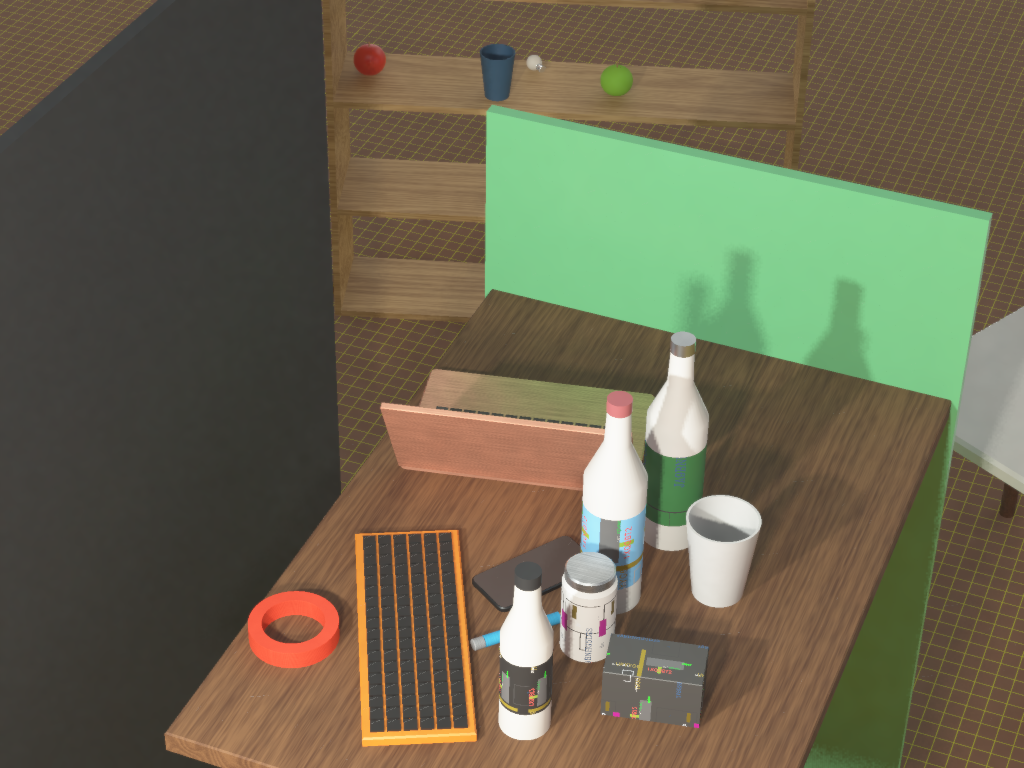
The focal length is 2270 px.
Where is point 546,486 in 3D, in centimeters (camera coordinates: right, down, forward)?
(4.5, 13.3, 295.4)

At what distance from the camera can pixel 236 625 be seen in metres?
3.422

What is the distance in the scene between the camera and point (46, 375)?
2690 millimetres

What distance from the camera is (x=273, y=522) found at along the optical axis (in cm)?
346.2

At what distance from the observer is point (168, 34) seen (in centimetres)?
277.2

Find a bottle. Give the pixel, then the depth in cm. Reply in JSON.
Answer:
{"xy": [675, 449], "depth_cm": 275.9}

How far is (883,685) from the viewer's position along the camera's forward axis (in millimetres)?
3459

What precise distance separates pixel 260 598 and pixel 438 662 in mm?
874

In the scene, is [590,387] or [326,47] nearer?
[590,387]

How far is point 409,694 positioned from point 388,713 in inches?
1.58

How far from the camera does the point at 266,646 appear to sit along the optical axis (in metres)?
2.672

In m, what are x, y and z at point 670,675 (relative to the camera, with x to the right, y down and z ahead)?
(0.180, 0.331, 2.580)

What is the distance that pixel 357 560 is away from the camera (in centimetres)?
281.2

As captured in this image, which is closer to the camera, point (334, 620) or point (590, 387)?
point (334, 620)

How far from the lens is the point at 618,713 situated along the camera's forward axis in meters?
2.618

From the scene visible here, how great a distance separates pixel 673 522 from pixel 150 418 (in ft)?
2.308

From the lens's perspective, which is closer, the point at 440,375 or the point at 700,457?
the point at 700,457

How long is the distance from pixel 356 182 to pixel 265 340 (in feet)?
4.364
